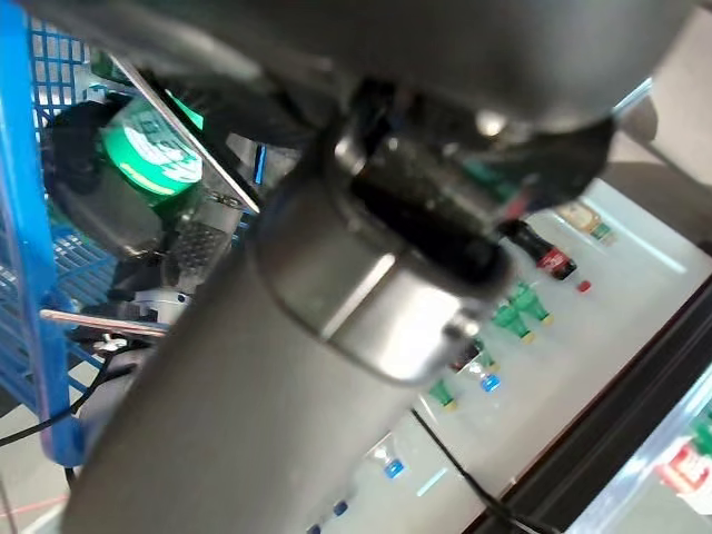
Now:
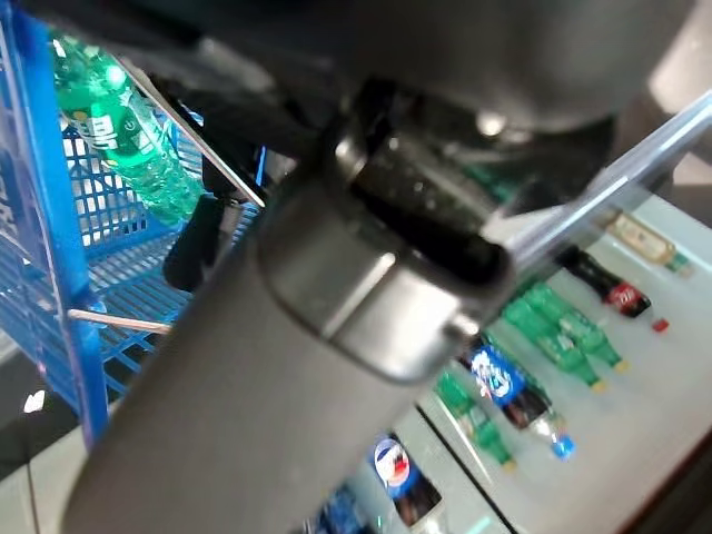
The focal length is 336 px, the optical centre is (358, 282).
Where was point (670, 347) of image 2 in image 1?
[592, 305]
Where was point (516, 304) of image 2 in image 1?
hidden
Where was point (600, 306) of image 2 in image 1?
[533, 270]
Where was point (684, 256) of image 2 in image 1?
[608, 226]
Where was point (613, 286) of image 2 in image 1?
[546, 252]
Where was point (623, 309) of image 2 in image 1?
[553, 272]
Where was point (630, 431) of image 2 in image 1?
[552, 375]
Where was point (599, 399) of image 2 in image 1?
[528, 349]
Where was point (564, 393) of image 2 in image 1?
[500, 344]
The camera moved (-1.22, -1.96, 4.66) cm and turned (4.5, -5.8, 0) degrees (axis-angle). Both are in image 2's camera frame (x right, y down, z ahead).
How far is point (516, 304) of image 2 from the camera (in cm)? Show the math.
Match in image 1: hidden, so can't triangulate
Depth ≈ 73.5 cm
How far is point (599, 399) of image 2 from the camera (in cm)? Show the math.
Match in image 1: (528, 349)
Lens distortion: small
With the camera's turn undone = (528, 349) rotated by (-4.5, 5.8, 0) degrees = (577, 382)
Parallax in x = 577 − 599 = -22 px
Pixels from centre = 577 − 358 = 219 px
Depth = (focal length × move right − pixels from centre × move ahead) ÷ parallax = (336 × (-1.22) − 219 × 4.66) ÷ (-22) = (-409.92 − 1020.54) ÷ (-22) = -1430.46 ÷ (-22) = 65.0 cm
